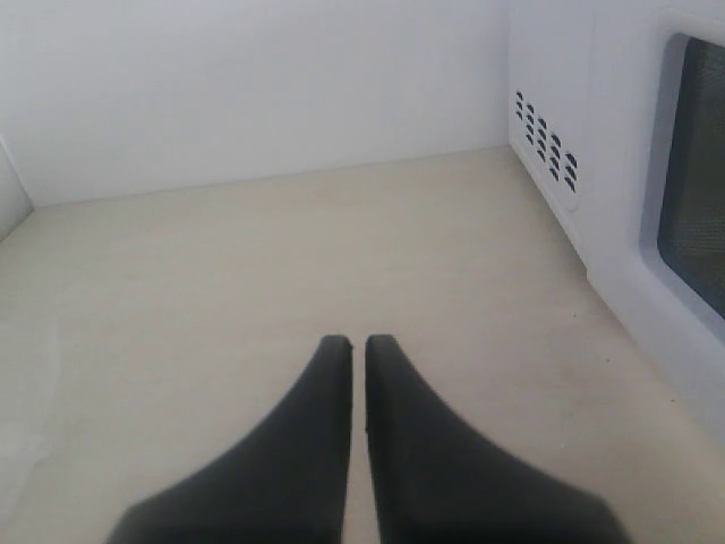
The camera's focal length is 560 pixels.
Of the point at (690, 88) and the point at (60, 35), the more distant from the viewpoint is the point at (60, 35).
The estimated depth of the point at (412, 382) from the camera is 4 in.
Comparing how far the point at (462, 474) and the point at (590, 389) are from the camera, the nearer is the point at (462, 474).
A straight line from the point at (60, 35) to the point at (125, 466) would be 17 in long.
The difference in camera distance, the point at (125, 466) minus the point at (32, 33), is -9 in.
